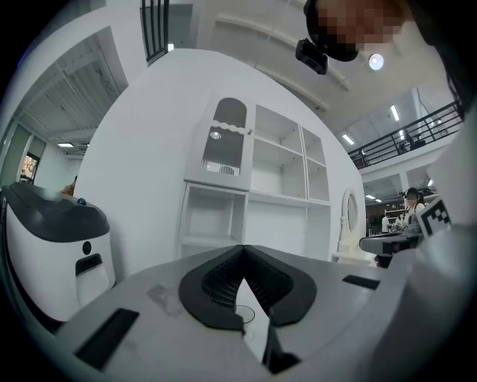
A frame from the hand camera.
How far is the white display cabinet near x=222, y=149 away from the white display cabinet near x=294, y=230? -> 82.8 cm.
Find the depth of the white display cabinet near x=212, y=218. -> 69.2 cm.
